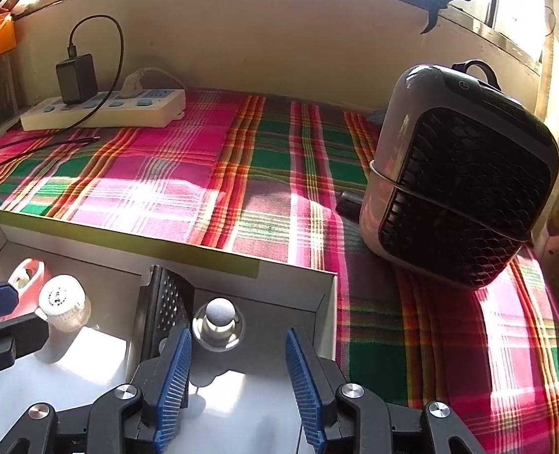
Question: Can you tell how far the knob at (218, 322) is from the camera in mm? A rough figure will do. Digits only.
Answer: 120

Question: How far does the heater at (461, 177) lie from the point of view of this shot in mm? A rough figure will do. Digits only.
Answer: 139

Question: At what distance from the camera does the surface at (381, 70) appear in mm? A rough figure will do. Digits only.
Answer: 379

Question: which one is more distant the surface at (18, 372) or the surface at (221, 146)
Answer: surface at (221, 146)

